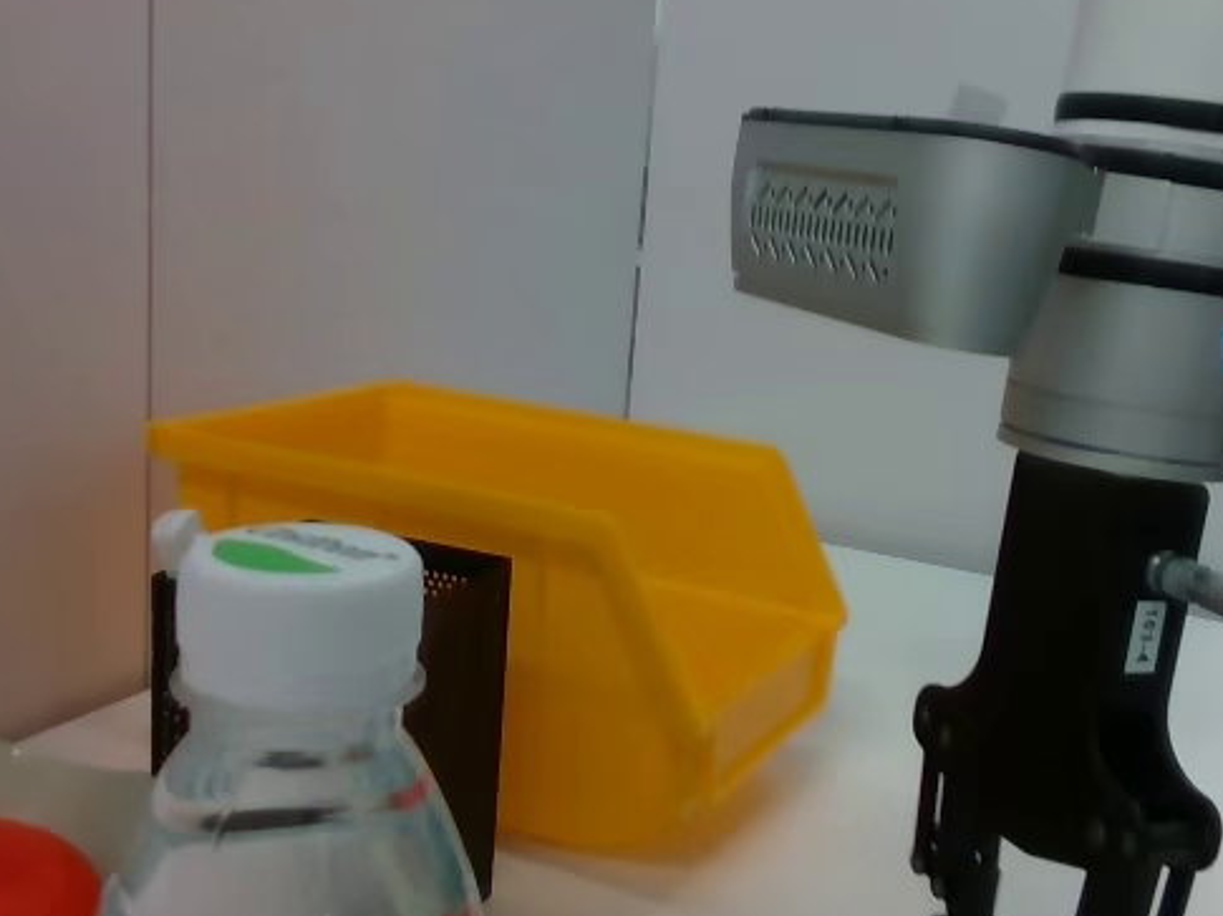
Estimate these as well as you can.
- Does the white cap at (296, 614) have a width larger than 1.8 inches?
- nope
